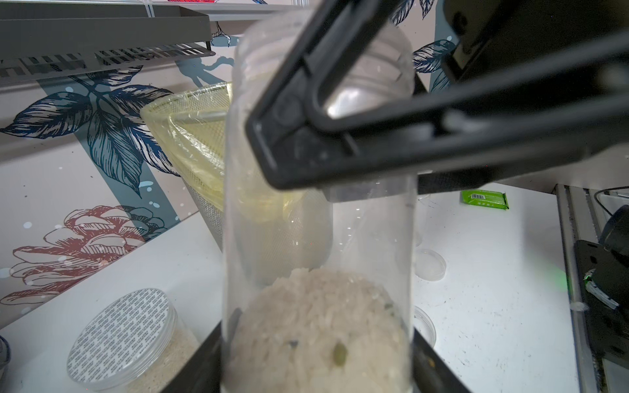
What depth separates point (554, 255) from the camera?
368 millimetres

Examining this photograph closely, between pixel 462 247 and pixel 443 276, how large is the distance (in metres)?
0.082

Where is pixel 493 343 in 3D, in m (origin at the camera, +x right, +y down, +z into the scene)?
(0.227, 0.179, 0.278)

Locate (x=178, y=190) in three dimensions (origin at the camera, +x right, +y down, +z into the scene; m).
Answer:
(-0.358, -0.004, 0.588)

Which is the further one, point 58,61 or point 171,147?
point 58,61

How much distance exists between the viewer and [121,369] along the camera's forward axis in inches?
7.42

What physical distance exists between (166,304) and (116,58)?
34.4 cm

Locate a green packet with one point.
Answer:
(484, 199)

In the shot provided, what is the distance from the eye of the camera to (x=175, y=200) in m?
0.589

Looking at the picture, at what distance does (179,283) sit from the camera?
0.408 meters

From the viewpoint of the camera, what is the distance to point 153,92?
506 millimetres

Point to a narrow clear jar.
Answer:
(316, 238)

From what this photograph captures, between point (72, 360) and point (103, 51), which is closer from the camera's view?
point (72, 360)

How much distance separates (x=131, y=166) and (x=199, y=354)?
585 millimetres

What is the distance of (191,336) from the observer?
27.8cm

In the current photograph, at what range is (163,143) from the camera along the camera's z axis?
0.761ft

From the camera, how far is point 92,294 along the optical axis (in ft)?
1.348

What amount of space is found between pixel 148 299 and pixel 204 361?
0.234 m

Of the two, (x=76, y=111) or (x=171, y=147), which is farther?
(x=76, y=111)
